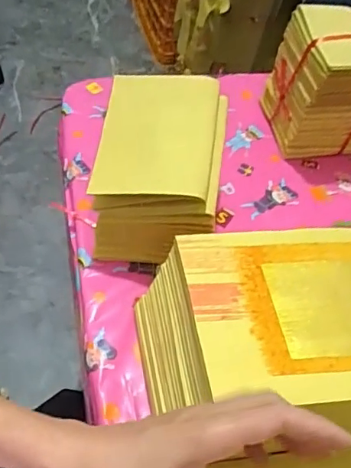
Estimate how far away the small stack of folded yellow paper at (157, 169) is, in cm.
54.5
